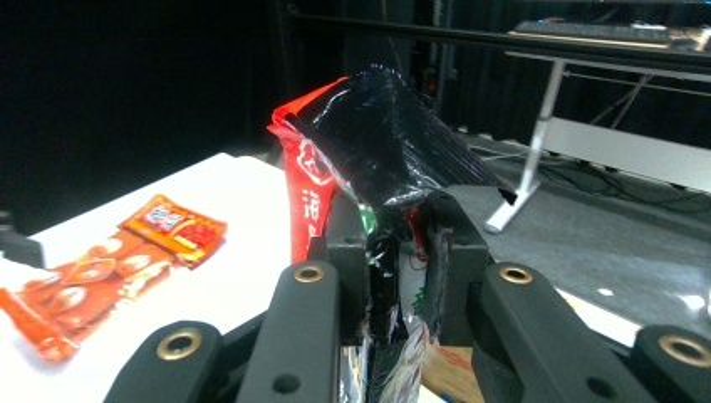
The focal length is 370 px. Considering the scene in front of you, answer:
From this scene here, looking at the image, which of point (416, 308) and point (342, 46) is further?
point (342, 46)

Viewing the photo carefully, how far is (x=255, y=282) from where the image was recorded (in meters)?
0.48

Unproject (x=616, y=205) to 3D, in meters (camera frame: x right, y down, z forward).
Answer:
(1.230, 0.016, 1.693)

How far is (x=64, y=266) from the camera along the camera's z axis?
485 mm

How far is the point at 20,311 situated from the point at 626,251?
1.80 metres

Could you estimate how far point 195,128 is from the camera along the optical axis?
1.42 metres

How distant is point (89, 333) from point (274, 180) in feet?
1.23

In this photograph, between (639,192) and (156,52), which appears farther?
(639,192)

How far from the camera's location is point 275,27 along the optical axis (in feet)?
4.94

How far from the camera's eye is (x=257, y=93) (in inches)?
64.52

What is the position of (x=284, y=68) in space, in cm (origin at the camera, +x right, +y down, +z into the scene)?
(-30.4, -58.6, 158.5)

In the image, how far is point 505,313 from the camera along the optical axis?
0.06m

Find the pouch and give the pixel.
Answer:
(378, 151)

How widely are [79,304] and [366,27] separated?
118.1cm

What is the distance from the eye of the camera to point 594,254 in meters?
1.43

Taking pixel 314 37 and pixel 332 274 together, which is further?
pixel 314 37

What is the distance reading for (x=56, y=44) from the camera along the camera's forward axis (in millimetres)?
962

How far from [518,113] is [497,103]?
136mm
